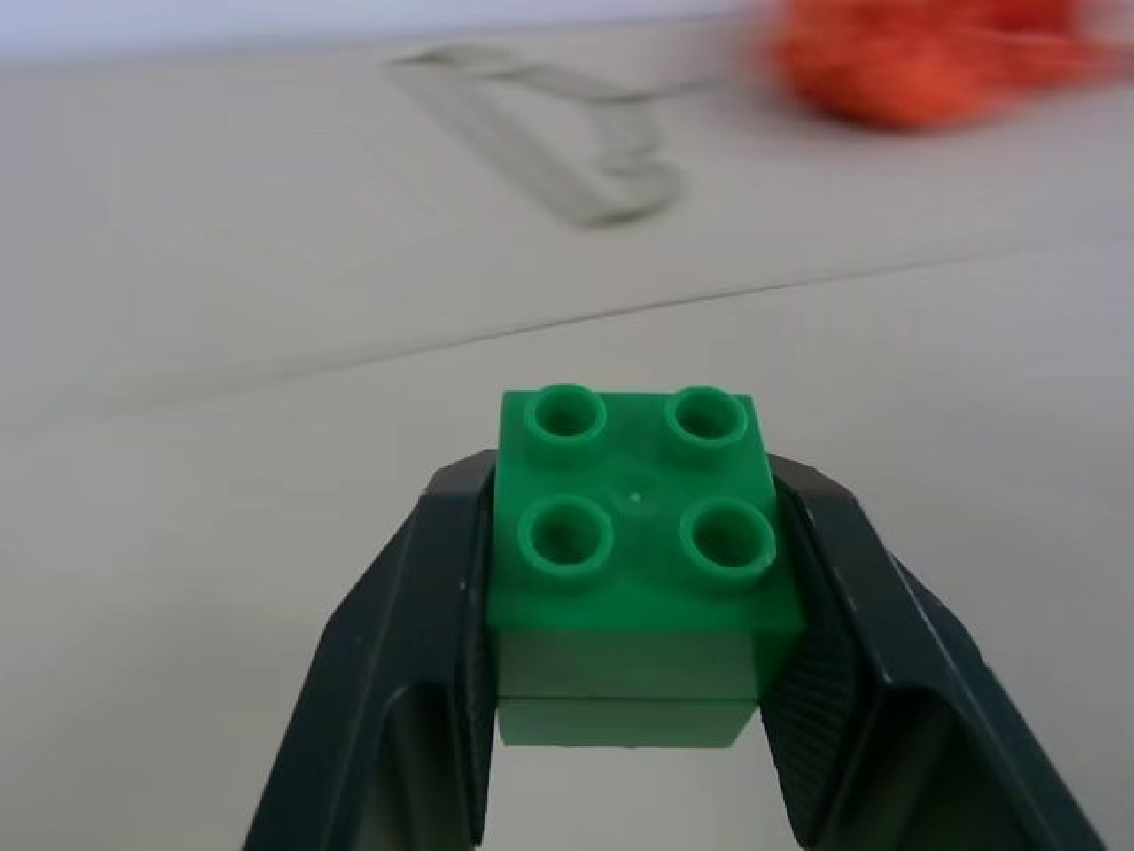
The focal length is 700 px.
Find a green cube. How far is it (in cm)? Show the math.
Location: (647, 619)
Edges: (492, 564), (789, 568)
Size in the image = √((789 − 492)² + (568 − 564)²) = 297 px
Real size ≈ 3.1 cm
Depth = focal length × real size ÷ size in the image = 700 × 3.1 ÷ 297 = 7.3 cm
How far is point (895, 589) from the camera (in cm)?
6.4
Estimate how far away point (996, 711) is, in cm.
5.9
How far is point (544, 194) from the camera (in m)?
0.35
